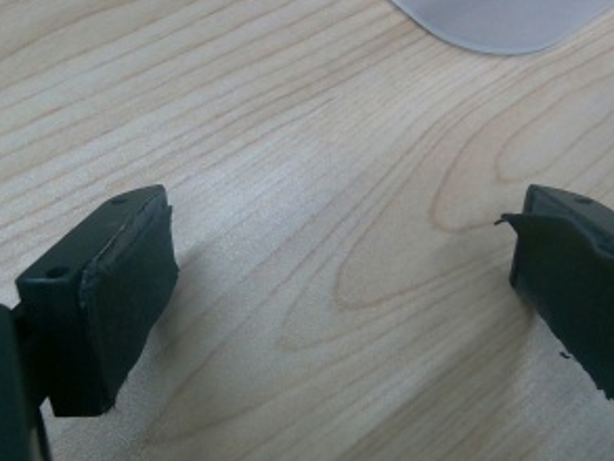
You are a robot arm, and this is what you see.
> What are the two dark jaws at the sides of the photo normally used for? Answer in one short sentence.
They are used to grip and hold objects.
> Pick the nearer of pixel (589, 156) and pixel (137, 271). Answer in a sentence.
Comparing pixel (589, 156) and pixel (137, 271), the smaller distance from the camera belongs to pixel (137, 271).
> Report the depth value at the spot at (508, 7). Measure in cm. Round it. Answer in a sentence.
Looking through the camera, the spot at (508, 7) is about 14 centimetres away.
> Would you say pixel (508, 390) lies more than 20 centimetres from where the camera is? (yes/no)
No
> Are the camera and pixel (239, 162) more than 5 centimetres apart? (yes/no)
Yes
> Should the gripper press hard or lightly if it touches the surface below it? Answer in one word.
Lightly
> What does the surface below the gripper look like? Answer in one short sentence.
It is a light surface with a wood-grain pattern.
